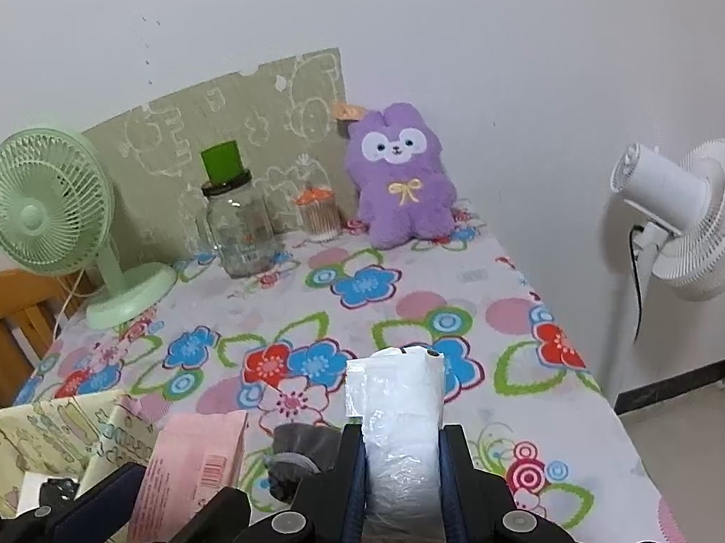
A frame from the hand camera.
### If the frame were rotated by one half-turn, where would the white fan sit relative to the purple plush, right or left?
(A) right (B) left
(B) left

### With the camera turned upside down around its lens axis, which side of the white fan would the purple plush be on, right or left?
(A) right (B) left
(A) right

